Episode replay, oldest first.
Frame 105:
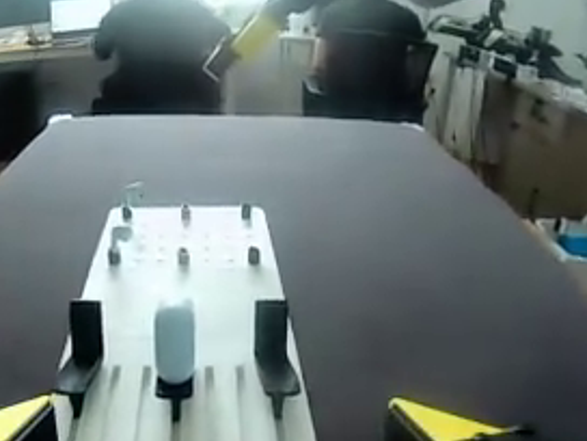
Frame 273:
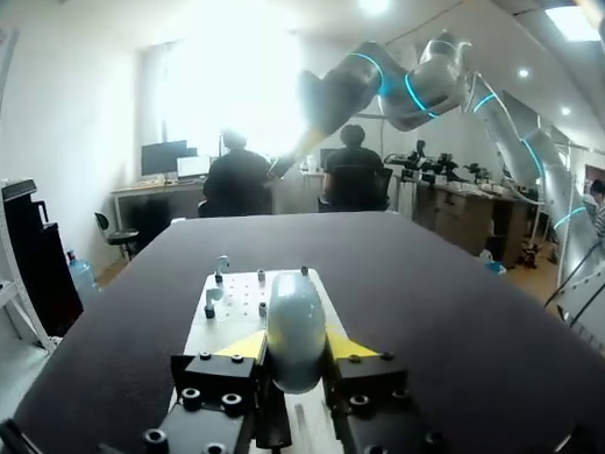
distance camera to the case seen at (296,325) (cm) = 8.8
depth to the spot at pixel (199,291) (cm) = 30.3
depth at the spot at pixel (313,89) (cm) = 32.8
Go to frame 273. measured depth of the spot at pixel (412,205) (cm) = 221.5
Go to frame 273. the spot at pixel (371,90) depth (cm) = 37.0
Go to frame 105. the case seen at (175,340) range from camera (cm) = 23.5
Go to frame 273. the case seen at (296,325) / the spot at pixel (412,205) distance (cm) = 239.5
